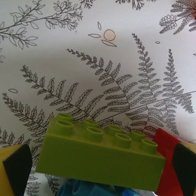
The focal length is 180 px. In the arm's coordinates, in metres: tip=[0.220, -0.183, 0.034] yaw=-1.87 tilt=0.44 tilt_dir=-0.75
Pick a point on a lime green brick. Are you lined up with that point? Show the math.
Lime green brick: pixel (99, 152)
Spot straight below the gripper: (102, 152)
Offset right in the image: about -0.003 m
Offset up in the image: about 0.002 m
Image right, in the arm's axes = (cos(yaw), sin(yaw)) = (cos(-1.87), sin(-1.87)) = (-0.295, -0.956)
Image up, in the arm's axes = (-sin(yaw), cos(yaw)) = (0.956, -0.295)
Move = offset right * image right + offset up * image up = -0.003 * (-0.295, -0.956) + 0.002 * (0.956, -0.295) = (0.003, 0.002) m
New position = tip + move = (0.220, -0.183) + (0.003, 0.002) = (0.223, -0.181) m
Distance to move = sqrt(0.003^2 + 0.002^2) = 0.004 m
Lined up (within 0.02 m)? 0.004 < 0.02, so yes
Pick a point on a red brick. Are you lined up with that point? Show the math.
Red brick: pixel (171, 173)
Spot straight below the gripper: (102, 152)
Offset right in the image: about 0.041 m
Offset up in the image: about -0.019 m
Image right, in the arm's axes = (cos(yaw), sin(yaw)) = (cos(-1.87), sin(-1.87)) = (-0.295, -0.956)
Image up, in the arm's axes = (-sin(yaw), cos(yaw)) = (0.956, -0.295)
Move = offset right * image right + offset up * image up = 0.041 * (-0.295, -0.956) + (-0.019) * (0.956, -0.295) = (-0.030, -0.034) m
New position = tip + move = (0.220, -0.183) + (-0.030, -0.034) = (0.190, -0.217) m
Distance to move = sqrt((-0.030)^2 + (-0.034)^2) = 0.045 m
Lined up (within 0.02 m)? 0.045 >= 0.02, so no
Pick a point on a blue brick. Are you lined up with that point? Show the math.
Blue brick: pixel (84, 189)
Spot straight below the gripper: (102, 152)
Offset right in the image: about -0.011 m
Offset up in the image: about -0.020 m
Image right, in the arm's axes = (cos(yaw), sin(yaw)) = (cos(-1.87), sin(-1.87)) = (-0.295, -0.956)
Image up, in the arm's axes = (-sin(yaw), cos(yaw)) = (0.956, -0.295)
Move = offset right * image right + offset up * image up = -0.011 * (-0.295, -0.956) + (-0.020) * (0.956, -0.295) = (-0.016, 0.016) m
New position = tip + move = (0.220, -0.183) + (-0.016, 0.016) = (0.204, -0.167) m
Distance to move = sqrt((-0.016)^2 + 0.016^2) = 0.023 m
Lined up (within 0.02 m)? 0.023 >= 0.02, so no
